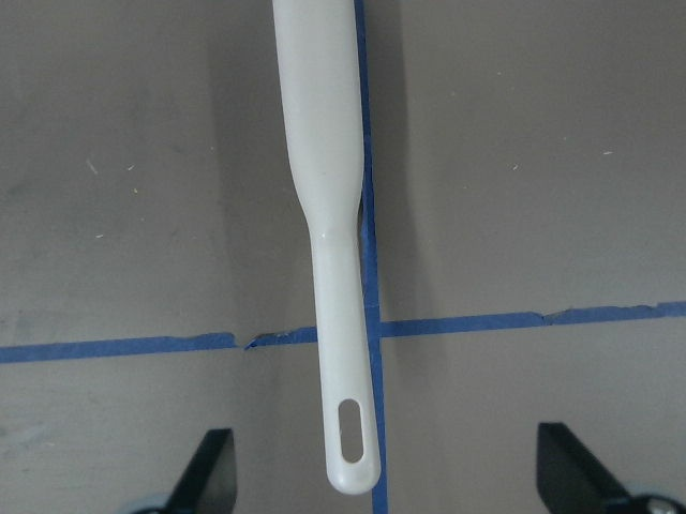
Q: how do i move the hand so it points straight at the brush handle @ (315, 29), left/right and up/down
Report lengths in centimetres. Round it.
A: left: 3 centimetres, up: 16 centimetres
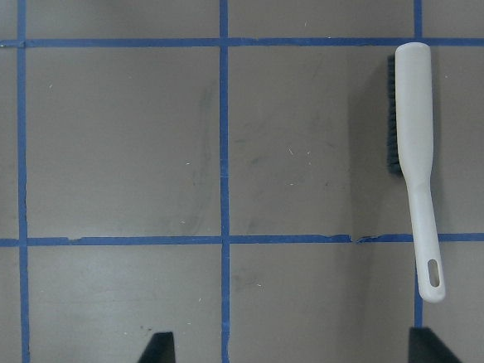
Q: how do i move the hand so it points straight at the brush handle @ (412, 55), left/right and up/down
Report lengths in centimetres. Round it.
A: right: 15 centimetres, up: 18 centimetres
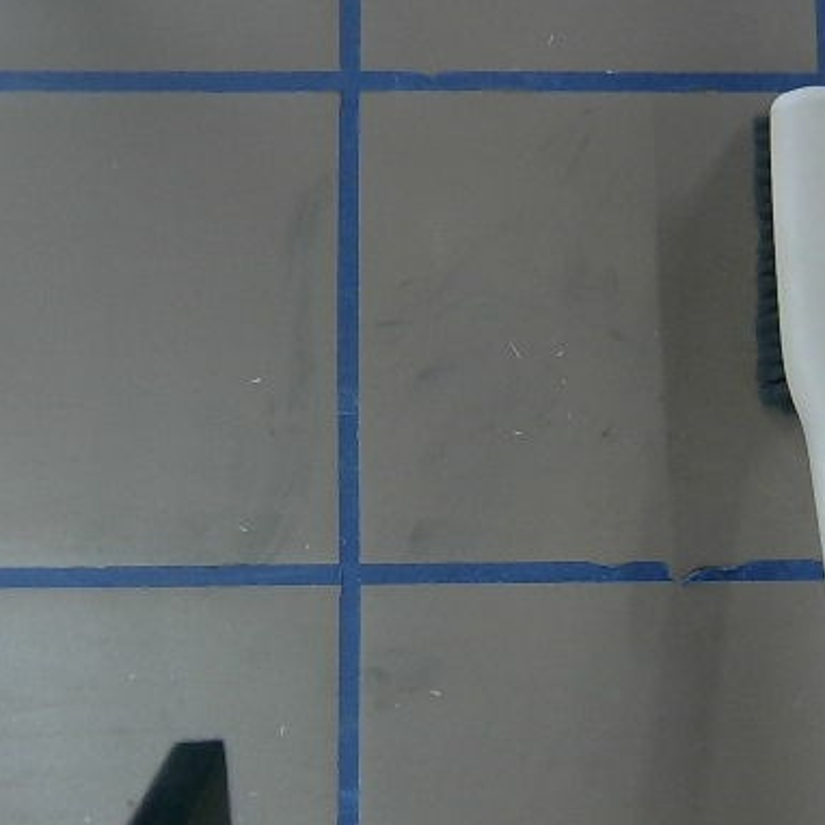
Q: how do i move the hand so it points straight at the brush handle @ (815, 128), left/right and up/down
Report lengths in centimetres. Round it.
A: right: 14 centimetres, up: 14 centimetres
